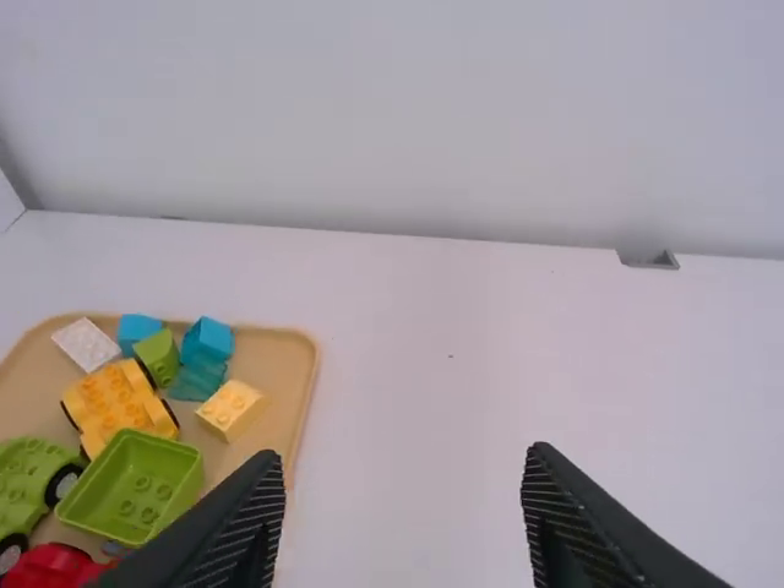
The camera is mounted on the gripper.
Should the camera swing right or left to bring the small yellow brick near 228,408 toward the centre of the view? left
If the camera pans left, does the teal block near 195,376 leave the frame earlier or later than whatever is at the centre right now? later
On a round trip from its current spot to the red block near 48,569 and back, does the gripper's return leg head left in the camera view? no
